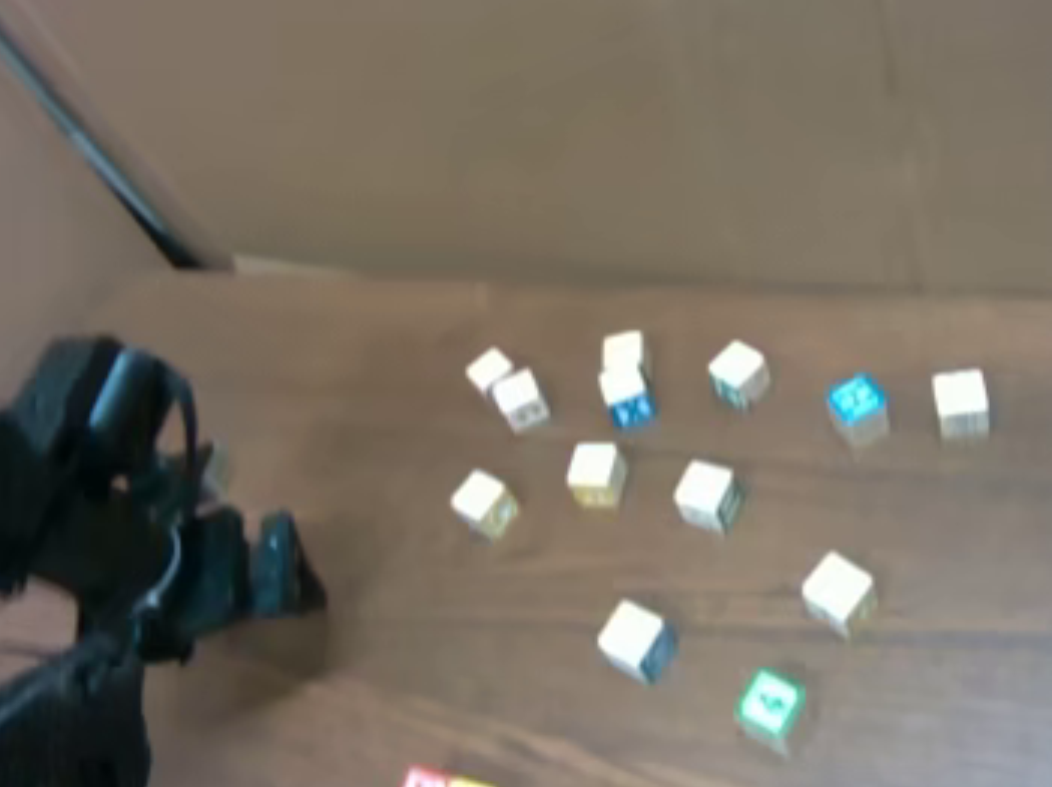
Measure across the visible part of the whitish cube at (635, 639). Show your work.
Physical size ≈ 4.5 cm
Edges: (607, 621), (670, 663)
Size in the image = √((670 − 607)² + (663 − 621)²) = 76 px
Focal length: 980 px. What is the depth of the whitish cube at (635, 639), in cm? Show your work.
Distance = focal length × physical size ÷ size in the image = 980 × 4.5 ÷ 76 = 58.0 cm
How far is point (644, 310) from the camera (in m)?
0.798
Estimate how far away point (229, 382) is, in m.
0.904
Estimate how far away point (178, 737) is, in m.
0.653
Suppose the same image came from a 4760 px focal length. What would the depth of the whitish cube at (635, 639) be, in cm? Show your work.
Distance = focal length × physical size ÷ size in the image = 4760 × 4.5 ÷ 76 = 281.8 cm
